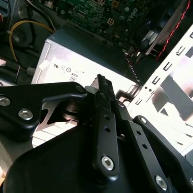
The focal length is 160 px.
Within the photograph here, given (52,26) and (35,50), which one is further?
(35,50)

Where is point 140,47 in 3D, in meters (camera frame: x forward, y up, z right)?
(0.255, 0.077, 0.070)

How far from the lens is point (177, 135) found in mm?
497

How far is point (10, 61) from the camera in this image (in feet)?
0.705

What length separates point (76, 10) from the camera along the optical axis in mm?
301

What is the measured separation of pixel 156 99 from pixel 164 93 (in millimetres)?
27

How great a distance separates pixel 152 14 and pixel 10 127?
9.88 inches

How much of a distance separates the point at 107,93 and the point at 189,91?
1.141ft

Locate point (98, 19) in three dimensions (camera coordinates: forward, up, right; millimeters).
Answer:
(309, 150, 3)

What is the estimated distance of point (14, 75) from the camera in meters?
0.221

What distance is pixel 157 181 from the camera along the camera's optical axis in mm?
66

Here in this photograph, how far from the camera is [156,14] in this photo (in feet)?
0.728

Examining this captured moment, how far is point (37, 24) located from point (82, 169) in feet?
0.989

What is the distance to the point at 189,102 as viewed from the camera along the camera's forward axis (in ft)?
0.961

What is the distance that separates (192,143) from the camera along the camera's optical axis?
1.696 ft

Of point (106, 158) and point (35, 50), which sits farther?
point (35, 50)

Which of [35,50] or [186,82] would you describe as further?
[186,82]
